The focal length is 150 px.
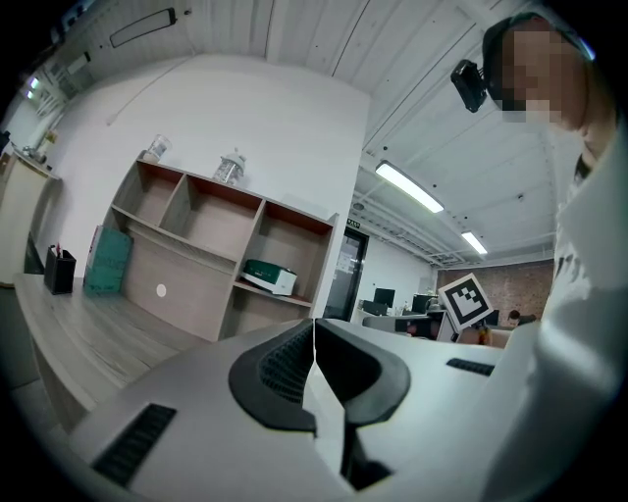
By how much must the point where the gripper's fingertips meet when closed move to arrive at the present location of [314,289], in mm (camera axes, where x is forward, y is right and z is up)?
(363, -4, -80)

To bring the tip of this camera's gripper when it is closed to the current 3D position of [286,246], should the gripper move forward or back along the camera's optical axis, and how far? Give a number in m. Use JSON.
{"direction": "forward", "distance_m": 0.470}

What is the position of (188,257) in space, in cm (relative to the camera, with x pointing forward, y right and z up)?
(45.8, -46.5, -3.1)

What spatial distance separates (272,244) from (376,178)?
2315 millimetres

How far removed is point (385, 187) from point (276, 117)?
221.0cm

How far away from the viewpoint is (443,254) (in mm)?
3611

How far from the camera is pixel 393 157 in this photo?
1.716 meters

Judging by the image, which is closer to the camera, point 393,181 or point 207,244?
point 207,244

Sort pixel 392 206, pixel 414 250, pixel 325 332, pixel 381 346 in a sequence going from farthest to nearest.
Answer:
pixel 414 250 → pixel 392 206 → pixel 325 332 → pixel 381 346

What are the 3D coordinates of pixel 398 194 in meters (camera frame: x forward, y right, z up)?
(2.345, 1.526, 0.974)

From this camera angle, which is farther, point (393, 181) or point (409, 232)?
point (409, 232)

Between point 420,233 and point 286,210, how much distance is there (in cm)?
383.9

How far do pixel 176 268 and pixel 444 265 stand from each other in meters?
6.373

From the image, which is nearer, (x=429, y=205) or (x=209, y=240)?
(x=209, y=240)

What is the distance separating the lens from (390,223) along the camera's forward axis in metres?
3.343

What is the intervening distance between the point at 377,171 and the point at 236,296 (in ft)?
5.976

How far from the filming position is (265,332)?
84 millimetres

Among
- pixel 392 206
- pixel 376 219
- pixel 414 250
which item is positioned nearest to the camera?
pixel 392 206

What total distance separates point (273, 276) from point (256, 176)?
45.0 centimetres

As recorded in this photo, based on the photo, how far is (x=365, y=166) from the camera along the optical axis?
179.2cm

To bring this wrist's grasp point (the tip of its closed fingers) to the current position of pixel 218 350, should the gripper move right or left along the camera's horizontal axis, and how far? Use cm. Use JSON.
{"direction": "left", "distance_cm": 5.6}

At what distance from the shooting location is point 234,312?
0.485 m

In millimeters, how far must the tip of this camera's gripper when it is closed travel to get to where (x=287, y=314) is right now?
492

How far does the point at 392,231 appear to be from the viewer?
3680 millimetres

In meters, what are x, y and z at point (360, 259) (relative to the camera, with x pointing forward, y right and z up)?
(3.833, 1.258, -0.276)

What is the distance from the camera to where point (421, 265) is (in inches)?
174.03

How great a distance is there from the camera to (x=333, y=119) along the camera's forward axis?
77.9 centimetres
